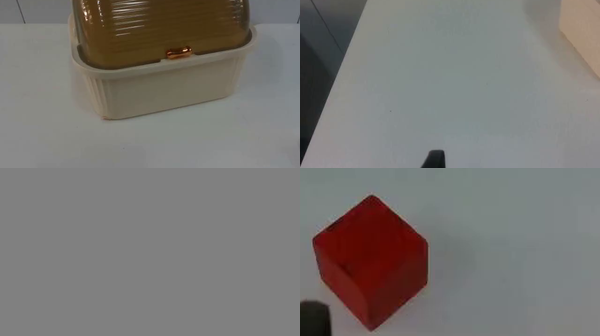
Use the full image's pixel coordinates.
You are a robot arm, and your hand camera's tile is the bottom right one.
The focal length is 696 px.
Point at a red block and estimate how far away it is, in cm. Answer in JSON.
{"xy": [371, 261], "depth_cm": 39.0}
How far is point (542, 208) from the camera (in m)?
0.469
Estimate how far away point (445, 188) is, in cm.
48.8
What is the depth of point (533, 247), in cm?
44.9
